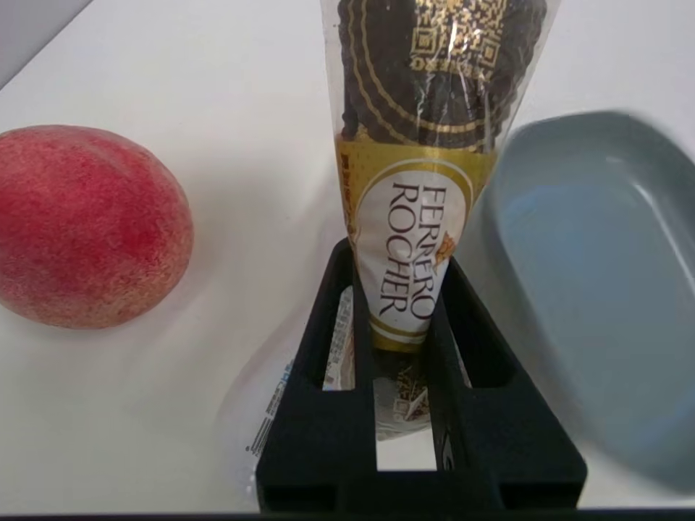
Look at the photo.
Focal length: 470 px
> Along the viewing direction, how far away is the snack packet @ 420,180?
82 mm
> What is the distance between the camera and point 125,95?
229 mm
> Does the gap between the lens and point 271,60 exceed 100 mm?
yes
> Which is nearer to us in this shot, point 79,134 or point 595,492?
point 79,134
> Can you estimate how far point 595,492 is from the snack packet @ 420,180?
181 mm
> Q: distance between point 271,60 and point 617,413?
230 mm
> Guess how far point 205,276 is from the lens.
209 mm
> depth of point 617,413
198 mm
